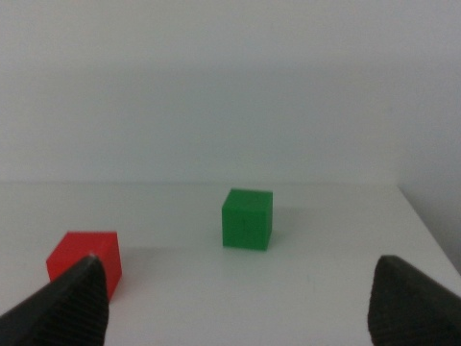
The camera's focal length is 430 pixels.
Query: how much further does the gripper need to advance to be level with the green cube at pixel (248,218)
I need it in inches.
Result: 12.9 inches.
Query: How much more must the gripper move forward for its fingers to be level with the red cube at pixel (89,243) (inches)?
Result: 10.4 inches.
Query: Relative to the hand, does the green cube at pixel (248,218) fall on the left or right?
Result: Right.
Query: how much left or right till im lined up with the red cube at pixel (89,243)
I need it in inches.
Result: 5.1 inches to the left.
